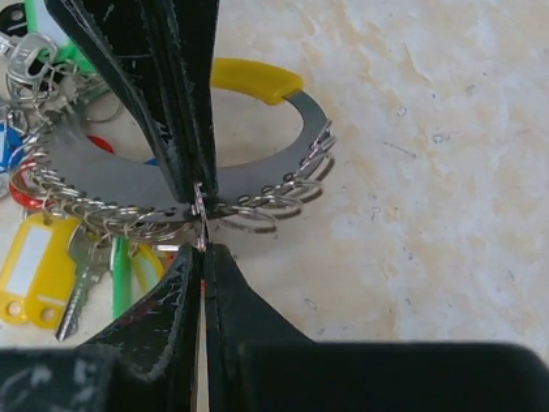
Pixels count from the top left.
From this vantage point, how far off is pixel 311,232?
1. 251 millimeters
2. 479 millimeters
1.

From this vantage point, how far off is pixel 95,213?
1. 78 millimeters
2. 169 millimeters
2.

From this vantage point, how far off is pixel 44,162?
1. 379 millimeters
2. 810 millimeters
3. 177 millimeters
3.

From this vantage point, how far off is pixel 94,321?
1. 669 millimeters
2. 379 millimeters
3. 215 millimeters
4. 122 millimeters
3.

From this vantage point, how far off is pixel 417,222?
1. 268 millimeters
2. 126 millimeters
1.

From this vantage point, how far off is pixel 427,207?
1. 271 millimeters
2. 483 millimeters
1.

